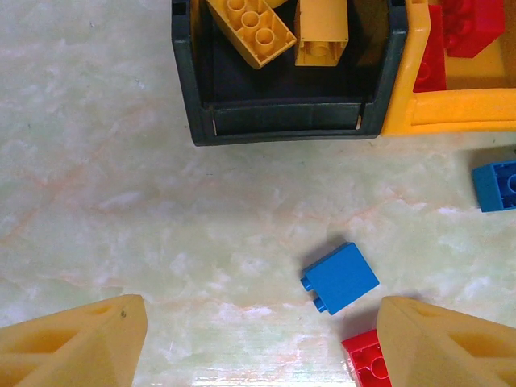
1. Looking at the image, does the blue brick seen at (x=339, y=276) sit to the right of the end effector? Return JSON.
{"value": true}
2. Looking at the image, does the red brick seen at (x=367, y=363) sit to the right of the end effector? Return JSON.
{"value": true}
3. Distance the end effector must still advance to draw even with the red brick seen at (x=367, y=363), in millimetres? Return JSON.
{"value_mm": 50}
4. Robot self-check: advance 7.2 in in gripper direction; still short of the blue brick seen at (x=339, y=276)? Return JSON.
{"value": false}
